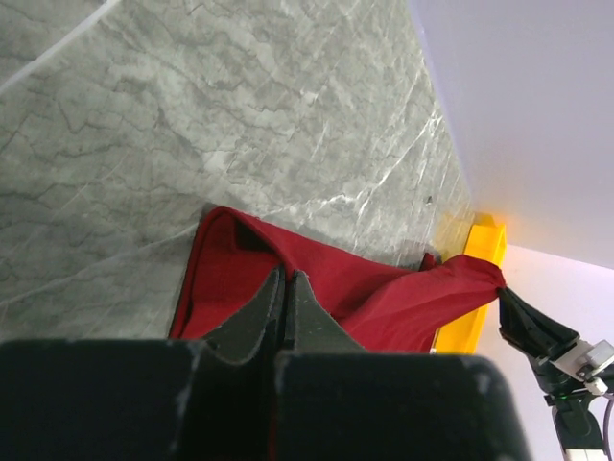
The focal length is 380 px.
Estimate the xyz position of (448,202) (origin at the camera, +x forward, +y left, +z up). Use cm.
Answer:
(56.7, -21.6, 4.6)

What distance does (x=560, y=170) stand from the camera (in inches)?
19.16

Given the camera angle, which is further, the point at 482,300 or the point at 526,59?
the point at 482,300

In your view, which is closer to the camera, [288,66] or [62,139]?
[62,139]

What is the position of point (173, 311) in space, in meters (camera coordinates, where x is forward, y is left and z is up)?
(0.171, 0.061, -0.036)

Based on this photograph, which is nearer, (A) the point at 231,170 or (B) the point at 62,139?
(B) the point at 62,139

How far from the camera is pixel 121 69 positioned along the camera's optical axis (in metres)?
0.125

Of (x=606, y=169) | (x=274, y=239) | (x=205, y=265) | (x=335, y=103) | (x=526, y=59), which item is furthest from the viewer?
(x=606, y=169)

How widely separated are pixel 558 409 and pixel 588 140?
44.7 centimetres

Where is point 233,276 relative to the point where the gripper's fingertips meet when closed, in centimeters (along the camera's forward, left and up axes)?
(3.7, 3.0, -0.4)

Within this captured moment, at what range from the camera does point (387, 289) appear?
14.24 inches

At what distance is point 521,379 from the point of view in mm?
905

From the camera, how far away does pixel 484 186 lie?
640 millimetres

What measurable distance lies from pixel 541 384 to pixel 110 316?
70.9cm

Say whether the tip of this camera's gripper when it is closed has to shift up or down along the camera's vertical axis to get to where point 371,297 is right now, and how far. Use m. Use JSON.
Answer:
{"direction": "down", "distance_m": 0.040}

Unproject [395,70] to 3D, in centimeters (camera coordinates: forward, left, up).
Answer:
(30.0, -7.2, 13.0)

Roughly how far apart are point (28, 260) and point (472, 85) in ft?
1.292

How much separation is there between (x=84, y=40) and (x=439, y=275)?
480 millimetres

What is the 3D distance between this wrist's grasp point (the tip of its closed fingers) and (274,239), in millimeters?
54

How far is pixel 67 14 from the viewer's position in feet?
0.358

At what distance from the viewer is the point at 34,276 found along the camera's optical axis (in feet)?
0.392

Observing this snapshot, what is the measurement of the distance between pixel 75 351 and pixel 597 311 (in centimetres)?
110.2

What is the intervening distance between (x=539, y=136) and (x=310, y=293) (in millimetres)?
426

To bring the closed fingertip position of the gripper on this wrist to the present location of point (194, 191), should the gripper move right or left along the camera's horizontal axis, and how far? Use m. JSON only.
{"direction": "left", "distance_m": 0.043}

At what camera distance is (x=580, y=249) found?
2.631 ft

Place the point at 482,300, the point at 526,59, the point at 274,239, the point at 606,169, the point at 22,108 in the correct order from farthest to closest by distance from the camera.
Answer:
the point at 482,300, the point at 606,169, the point at 526,59, the point at 274,239, the point at 22,108

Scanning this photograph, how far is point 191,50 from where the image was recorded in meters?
0.145
